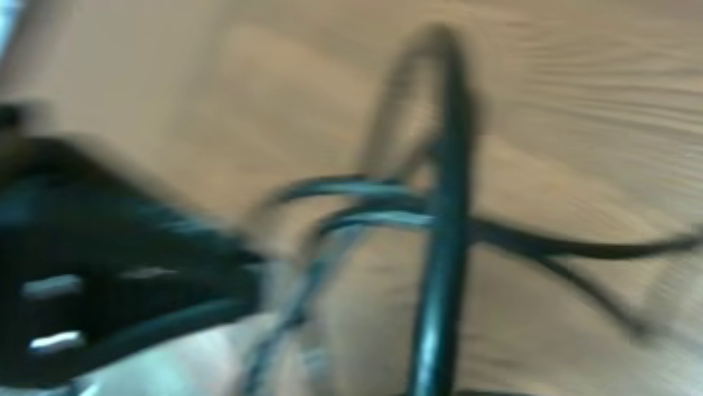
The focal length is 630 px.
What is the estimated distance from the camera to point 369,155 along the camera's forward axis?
2.274 feet

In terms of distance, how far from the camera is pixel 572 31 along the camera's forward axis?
0.565m

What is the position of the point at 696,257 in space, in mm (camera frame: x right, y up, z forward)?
(259, -44, 439)

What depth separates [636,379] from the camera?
1.458ft

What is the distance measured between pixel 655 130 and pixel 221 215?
1.806 feet

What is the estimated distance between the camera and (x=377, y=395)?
1.971 feet

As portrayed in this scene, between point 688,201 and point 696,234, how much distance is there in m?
0.027

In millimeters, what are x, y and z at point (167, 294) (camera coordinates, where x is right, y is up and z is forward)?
(-56, -30, 203)

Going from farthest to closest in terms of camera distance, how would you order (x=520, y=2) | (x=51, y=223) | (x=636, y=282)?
(x=520, y=2), (x=636, y=282), (x=51, y=223)

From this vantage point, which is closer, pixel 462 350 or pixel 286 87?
pixel 462 350

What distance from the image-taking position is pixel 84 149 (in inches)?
8.40

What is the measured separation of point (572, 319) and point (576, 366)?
0.123 ft

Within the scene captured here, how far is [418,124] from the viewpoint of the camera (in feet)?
2.162

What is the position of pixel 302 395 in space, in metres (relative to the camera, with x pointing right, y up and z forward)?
(-0.050, -0.208, 0.665)

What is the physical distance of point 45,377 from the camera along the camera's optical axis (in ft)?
0.647

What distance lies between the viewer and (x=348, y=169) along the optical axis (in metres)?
0.710

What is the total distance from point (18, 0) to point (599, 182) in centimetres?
45.2

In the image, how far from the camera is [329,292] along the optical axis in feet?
2.229

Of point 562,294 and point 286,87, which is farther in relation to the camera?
point 286,87

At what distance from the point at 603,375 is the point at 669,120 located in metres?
0.212

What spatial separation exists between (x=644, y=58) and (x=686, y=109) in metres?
0.062

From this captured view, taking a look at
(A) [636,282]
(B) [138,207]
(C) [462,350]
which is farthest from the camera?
(C) [462,350]

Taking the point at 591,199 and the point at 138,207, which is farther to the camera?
the point at 591,199
